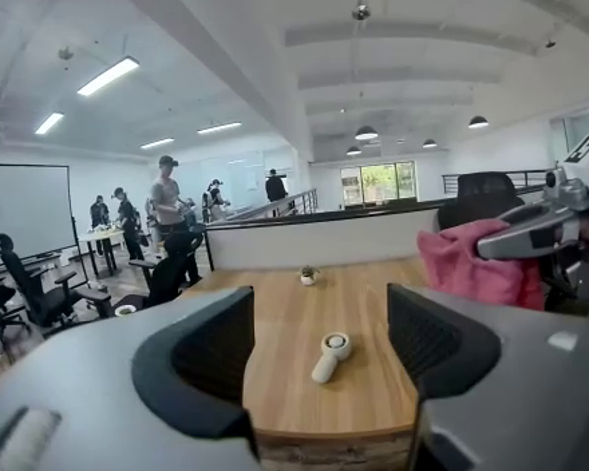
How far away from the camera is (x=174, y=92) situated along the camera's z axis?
3.433 metres

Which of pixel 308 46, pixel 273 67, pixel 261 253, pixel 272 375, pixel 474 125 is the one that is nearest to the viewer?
pixel 272 375

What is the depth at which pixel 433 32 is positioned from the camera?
71.80 inches

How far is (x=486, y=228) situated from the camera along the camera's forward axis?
0.496ft

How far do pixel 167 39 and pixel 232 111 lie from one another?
2.762 metres

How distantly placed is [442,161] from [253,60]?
6.357 m

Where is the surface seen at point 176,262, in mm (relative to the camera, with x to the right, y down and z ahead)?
(-660, 171, 1091)

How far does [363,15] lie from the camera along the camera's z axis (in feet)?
3.741

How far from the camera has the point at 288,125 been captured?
314.6 cm

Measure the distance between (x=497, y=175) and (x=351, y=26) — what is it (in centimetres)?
335.9

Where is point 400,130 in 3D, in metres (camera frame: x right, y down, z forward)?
(3.318, -3.225, 5.147)

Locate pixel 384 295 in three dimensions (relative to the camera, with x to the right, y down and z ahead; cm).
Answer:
(32.3, 23.0, 70.0)

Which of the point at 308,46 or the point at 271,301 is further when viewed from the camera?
the point at 308,46

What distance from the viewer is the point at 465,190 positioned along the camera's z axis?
773mm

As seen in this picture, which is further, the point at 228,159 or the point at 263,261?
the point at 228,159

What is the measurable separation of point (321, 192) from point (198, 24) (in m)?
5.441

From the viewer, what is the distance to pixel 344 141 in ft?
18.333

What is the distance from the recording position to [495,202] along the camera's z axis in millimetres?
688

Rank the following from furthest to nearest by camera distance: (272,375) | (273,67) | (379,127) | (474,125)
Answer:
(379,127) → (474,125) → (273,67) → (272,375)

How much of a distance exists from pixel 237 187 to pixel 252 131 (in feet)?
5.457

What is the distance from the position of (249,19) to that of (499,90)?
6450 mm

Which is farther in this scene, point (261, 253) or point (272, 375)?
point (261, 253)

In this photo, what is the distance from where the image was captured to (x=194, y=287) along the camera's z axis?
3.280ft
